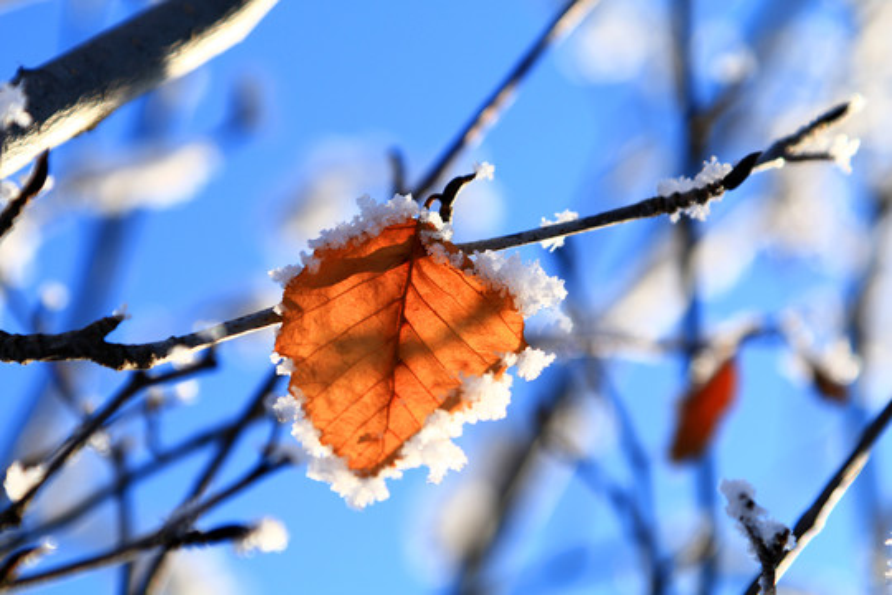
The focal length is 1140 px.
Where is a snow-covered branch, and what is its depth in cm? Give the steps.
Pixel: (681, 189)
Opposite edges: (466, 252), (856, 103)
Size in pixels = √((856 − 466)² + (252 − 103)²) = 417 px
Real size ≈ 6.5 cm
Distance = focal length × real size ÷ size in pixels = 1140 × 6.5 ÷ 417 = 17.8 cm
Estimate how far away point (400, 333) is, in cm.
18.8
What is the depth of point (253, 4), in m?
0.189
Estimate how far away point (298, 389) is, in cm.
18.3
